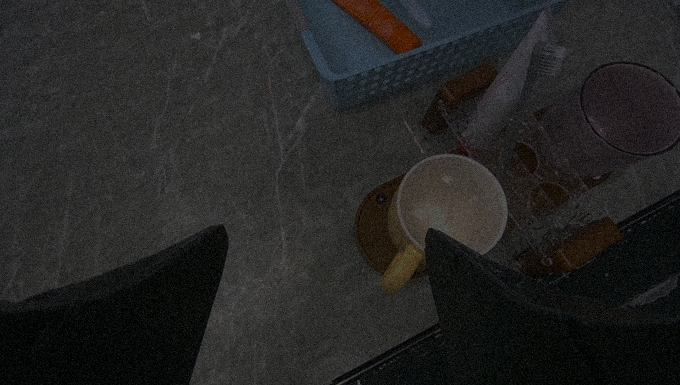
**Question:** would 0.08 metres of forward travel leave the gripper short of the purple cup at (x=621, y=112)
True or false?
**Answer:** true

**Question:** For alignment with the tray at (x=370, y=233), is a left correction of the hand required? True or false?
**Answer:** false

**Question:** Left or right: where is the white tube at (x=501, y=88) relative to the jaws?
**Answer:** right

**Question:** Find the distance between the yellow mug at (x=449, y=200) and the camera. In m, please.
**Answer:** about 0.317 metres

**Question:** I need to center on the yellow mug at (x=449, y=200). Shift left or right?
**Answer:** right

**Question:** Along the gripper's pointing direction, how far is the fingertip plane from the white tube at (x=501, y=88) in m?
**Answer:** about 0.156 metres

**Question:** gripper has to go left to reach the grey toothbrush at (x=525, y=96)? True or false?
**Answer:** false

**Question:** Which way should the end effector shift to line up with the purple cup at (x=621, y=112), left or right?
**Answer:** right

